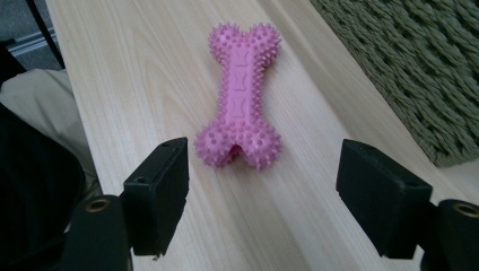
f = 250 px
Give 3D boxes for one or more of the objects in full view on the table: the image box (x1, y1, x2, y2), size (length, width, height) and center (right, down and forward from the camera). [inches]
1. pink bone dog toy: [194, 23, 281, 169]; [4.4, 2.1, 1.2]; [0.1, -1.2, 7.3] in

